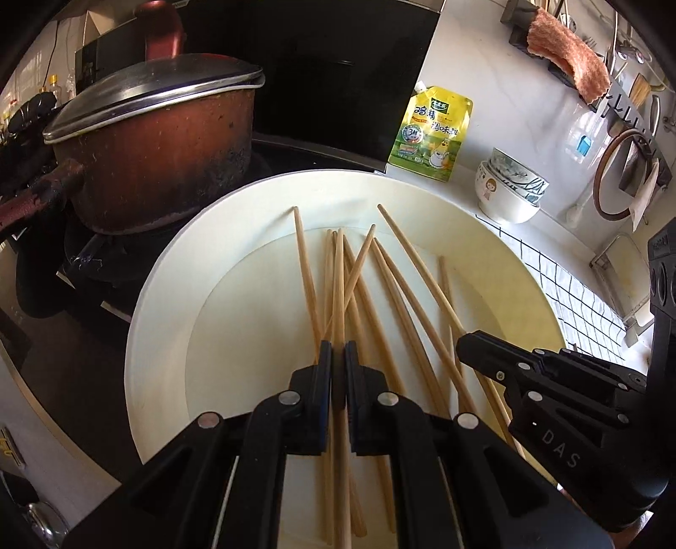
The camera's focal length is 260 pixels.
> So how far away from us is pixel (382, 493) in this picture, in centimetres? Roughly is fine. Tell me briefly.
Pixel (382, 493) appears at a camera distance of 11 cm.
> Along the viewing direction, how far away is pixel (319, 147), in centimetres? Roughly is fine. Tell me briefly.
Pixel (319, 147) lies at roughly 40 cm from the camera.
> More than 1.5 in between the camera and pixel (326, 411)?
Yep.
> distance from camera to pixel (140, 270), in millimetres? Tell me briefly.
Measured from the camera, pixel (140, 270) is 148 mm away.
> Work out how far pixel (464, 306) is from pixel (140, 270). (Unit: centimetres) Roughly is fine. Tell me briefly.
Measured in 3D, the distance from pixel (464, 306) to pixel (140, 270) is 27 cm.
